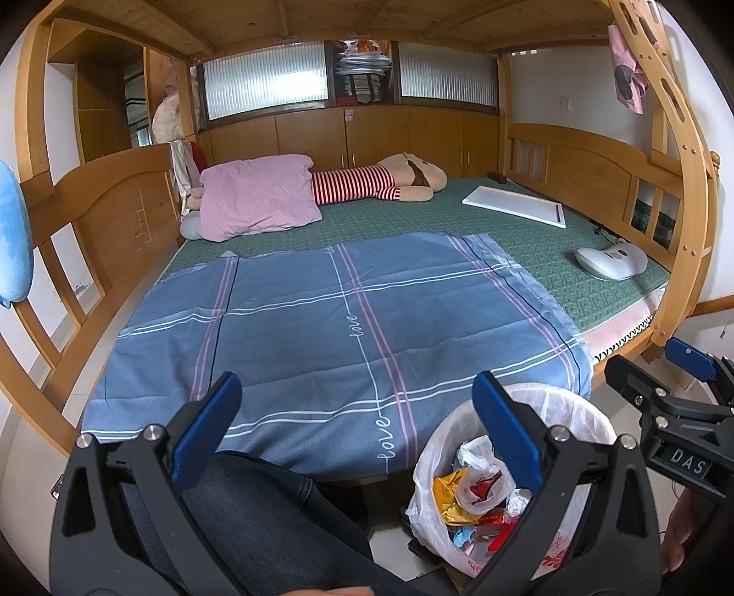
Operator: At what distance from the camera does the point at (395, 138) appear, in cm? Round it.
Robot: 148 cm, roughly.
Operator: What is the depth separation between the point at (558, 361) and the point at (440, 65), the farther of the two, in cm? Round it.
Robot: My estimate is 85 cm.
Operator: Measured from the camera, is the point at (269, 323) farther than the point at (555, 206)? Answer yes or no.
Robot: no
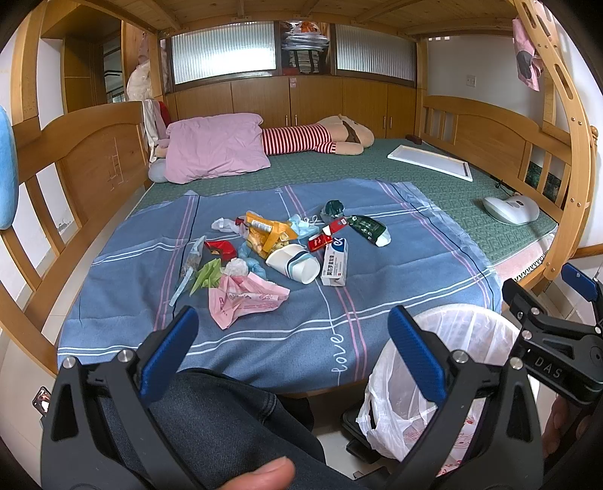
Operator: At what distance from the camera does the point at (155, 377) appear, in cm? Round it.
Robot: 6 cm, roughly.
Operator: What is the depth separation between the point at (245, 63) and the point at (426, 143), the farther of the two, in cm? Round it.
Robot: My estimate is 31 cm.
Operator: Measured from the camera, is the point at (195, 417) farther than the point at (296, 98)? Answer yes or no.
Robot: no
